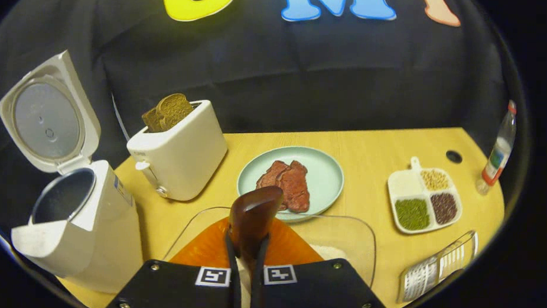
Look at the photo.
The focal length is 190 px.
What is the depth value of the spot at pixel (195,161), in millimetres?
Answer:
376 millimetres
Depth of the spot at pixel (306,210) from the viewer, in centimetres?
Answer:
30.6 centimetres
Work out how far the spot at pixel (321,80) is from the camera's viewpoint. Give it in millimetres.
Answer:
515 millimetres
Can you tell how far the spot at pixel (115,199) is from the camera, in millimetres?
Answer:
211 millimetres
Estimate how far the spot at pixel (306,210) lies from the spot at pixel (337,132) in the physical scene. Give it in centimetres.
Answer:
29.6 centimetres
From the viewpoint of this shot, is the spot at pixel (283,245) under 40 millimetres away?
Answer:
no
